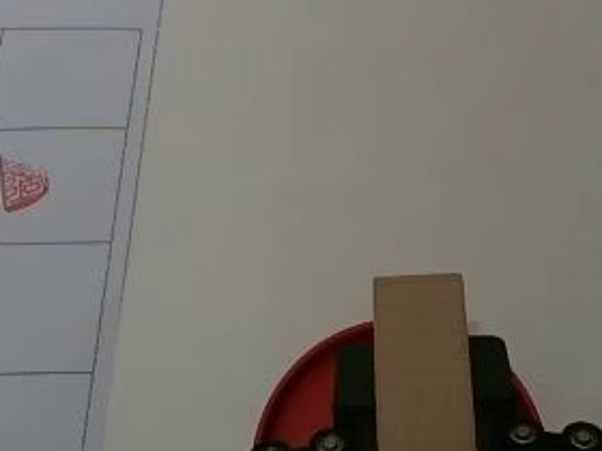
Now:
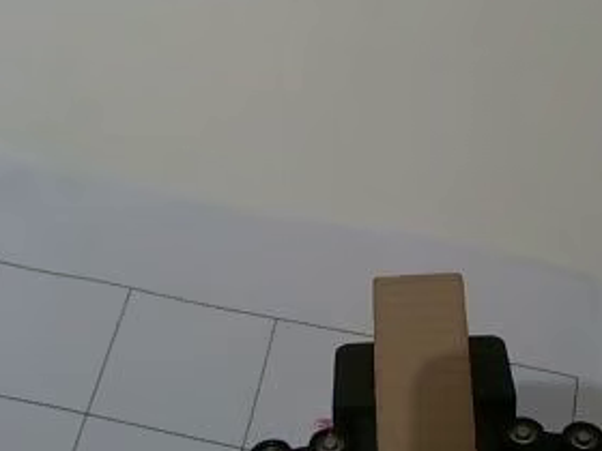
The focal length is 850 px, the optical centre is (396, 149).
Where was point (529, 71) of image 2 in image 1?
out of view
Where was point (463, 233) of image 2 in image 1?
out of view
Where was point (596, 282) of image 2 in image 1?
out of view
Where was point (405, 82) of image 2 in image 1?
out of view
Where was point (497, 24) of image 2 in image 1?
out of view
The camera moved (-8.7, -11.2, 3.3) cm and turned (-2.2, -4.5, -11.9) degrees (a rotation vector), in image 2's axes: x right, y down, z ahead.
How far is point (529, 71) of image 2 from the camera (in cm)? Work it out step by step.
Match in image 1: out of view, so can't triangulate
Depth: about 25.3 cm
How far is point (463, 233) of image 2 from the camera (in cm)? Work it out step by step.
Match in image 1: out of view, so can't triangulate
Depth: about 23.3 cm
